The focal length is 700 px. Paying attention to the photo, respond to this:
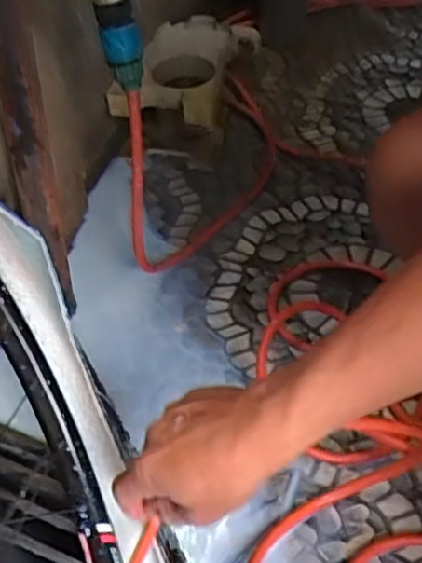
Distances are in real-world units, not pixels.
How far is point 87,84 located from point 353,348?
2.145 ft

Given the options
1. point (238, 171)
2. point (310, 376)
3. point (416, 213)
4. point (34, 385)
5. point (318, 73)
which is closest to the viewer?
point (310, 376)

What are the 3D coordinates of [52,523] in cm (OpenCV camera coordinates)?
(-15.5, 23.6, 68.2)

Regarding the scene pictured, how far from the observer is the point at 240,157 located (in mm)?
1075

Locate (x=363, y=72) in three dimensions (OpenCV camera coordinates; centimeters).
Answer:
(26.7, -36.8, 123.9)

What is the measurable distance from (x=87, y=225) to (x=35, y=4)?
342 mm

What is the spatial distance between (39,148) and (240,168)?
431 mm

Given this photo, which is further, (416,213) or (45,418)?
(45,418)

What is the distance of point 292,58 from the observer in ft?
4.163

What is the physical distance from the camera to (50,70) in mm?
874

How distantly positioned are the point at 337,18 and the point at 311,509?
0.973m

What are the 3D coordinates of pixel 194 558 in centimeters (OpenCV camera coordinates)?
(-1.6, 25.8, 66.0)

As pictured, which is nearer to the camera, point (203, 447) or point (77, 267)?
point (203, 447)

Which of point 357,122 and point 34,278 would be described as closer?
point 34,278

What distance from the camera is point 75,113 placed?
97.9 cm

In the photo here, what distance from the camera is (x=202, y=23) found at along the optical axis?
3.843 feet

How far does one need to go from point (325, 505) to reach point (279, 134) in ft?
2.101

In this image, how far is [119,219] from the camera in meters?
1.050

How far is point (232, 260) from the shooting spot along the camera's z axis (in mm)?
920

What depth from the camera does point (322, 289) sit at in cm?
87.4

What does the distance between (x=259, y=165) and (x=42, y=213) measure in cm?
41.2

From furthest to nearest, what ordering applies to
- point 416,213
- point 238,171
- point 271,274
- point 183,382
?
point 238,171 → point 271,274 → point 183,382 → point 416,213

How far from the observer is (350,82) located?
1210mm
